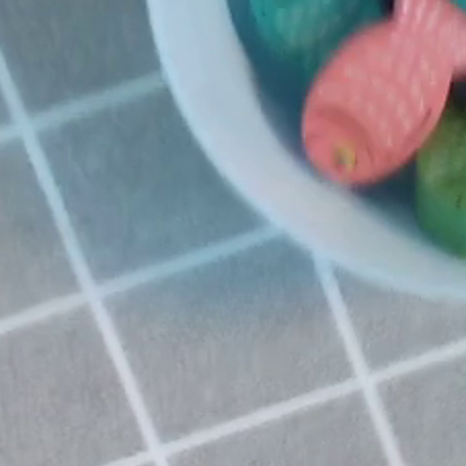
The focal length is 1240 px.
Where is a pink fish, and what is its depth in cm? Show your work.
Position in the image: (374, 103)
Edges: (320, 171), (457, 7)
Size in pixels = √((457 − 320)² + (171 − 7)²) = 214 px
Physical size ≈ 3.9 cm
Depth = focal length × physical size ÷ size in pixels = 1240 × 3.9 ÷ 214 = 22.6 cm
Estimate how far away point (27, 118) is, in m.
0.255
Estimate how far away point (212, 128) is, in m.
0.210
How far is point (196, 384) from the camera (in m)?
0.264
